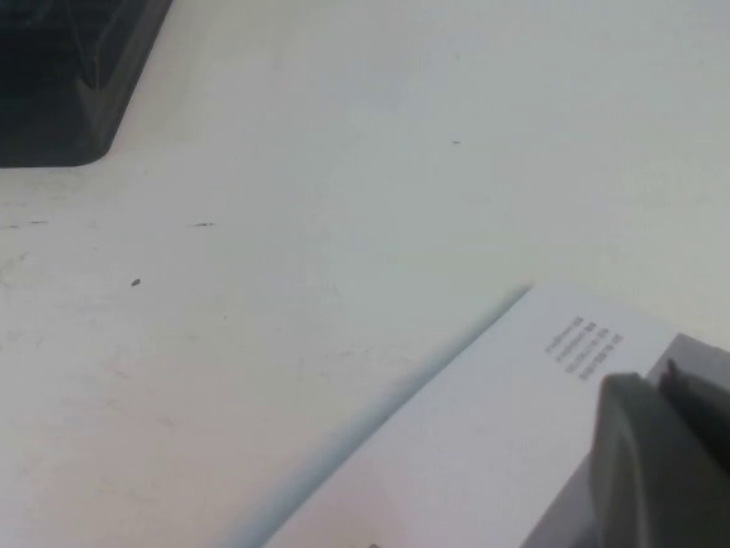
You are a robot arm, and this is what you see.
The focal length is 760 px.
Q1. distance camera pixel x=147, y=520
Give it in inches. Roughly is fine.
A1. Estimated at 10 in.

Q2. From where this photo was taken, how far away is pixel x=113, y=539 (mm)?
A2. 240 mm or so.

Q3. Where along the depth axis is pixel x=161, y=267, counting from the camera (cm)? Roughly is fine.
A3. It's about 34 cm away.

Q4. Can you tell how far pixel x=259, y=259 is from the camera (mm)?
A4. 344 mm, roughly.

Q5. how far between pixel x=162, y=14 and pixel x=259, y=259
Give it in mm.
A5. Looks like 270 mm.

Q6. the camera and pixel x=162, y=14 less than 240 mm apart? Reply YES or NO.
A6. NO.

